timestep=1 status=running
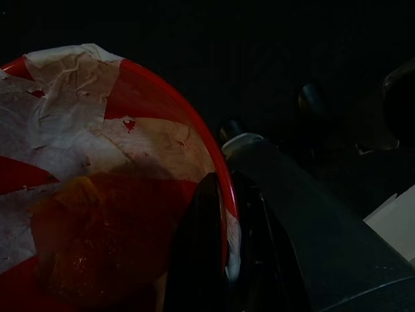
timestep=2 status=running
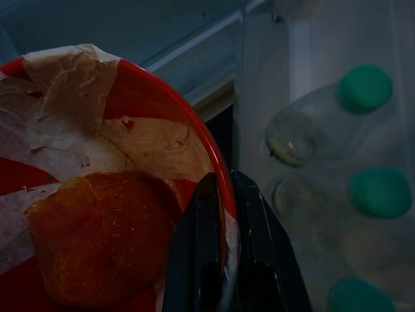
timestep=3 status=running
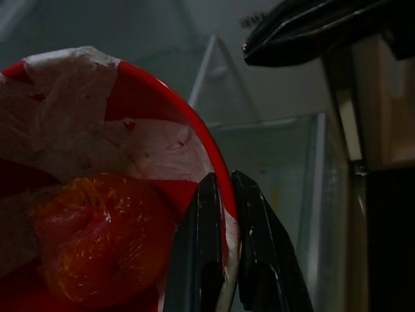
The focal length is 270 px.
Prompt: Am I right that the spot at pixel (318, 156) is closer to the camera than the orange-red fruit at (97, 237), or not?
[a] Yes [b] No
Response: b

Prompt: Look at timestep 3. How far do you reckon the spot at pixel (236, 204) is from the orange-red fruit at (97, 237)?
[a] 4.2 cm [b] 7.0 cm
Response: b

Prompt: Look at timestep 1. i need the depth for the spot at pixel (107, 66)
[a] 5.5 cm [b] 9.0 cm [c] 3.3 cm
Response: b

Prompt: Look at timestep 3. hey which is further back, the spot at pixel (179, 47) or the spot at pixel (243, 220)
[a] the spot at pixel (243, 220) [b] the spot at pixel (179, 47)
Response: b

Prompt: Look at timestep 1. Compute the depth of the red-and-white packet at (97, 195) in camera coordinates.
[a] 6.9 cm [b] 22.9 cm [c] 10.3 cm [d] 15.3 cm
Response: d

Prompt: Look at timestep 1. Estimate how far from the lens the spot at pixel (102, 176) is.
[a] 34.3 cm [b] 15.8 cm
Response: b

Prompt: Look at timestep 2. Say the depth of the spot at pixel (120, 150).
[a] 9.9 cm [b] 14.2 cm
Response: b

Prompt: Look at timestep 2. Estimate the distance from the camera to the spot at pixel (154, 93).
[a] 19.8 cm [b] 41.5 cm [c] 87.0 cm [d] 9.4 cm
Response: d

